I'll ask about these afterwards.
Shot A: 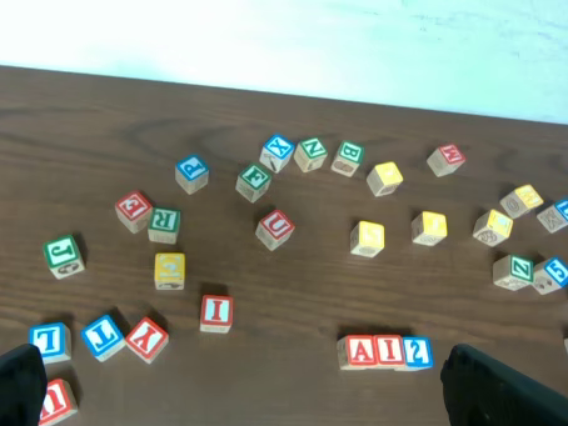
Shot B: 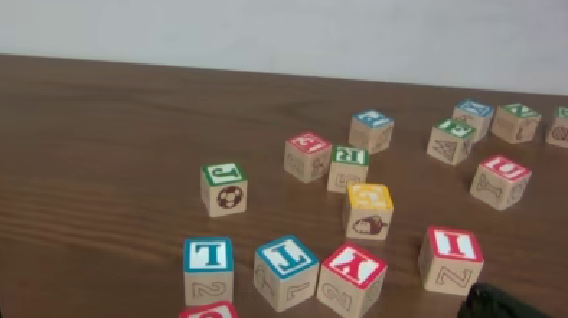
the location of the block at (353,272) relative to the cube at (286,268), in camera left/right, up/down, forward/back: 41 millimetres to the right, 2 millimetres down and 2 millimetres back
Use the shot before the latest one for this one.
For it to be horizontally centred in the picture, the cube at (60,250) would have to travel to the right.
